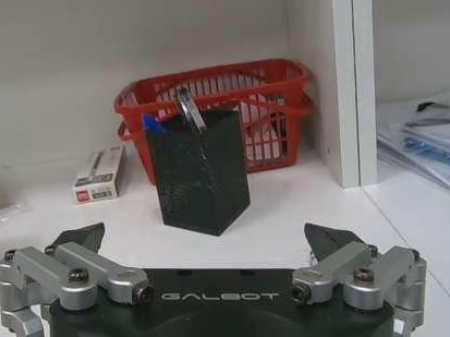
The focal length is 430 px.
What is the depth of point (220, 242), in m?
0.415
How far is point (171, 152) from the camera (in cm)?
42.0
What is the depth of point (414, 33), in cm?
64.5
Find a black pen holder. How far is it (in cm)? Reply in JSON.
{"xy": [196, 169], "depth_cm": 41.0}
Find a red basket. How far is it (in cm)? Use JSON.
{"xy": [260, 104], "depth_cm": 49.6}
